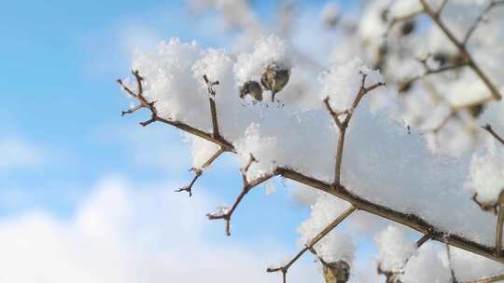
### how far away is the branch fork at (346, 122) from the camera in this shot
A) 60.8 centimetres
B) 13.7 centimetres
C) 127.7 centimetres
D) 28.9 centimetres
D

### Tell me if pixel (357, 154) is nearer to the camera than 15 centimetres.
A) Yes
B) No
B

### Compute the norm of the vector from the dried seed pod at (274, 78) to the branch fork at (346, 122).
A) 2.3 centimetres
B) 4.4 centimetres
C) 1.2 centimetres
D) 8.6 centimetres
B

